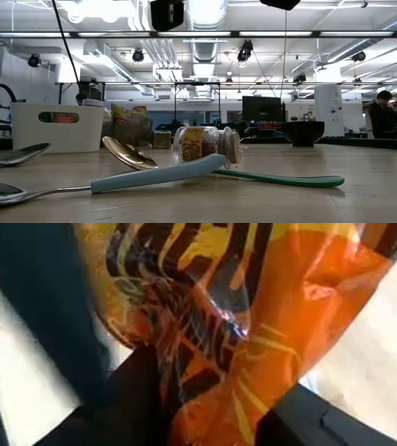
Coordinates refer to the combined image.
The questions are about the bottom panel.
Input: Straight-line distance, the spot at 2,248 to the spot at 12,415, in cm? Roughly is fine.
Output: 34 centimetres or so.
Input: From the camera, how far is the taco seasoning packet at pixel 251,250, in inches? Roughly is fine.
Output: That's 3 inches.
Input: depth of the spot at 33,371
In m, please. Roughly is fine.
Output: I'd say 0.38 metres.
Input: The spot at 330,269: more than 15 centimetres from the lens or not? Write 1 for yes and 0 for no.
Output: 0
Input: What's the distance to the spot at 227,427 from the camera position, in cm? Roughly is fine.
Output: I'd estimate 7 centimetres.
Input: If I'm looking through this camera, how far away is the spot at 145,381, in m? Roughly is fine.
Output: Close to 0.09 metres.
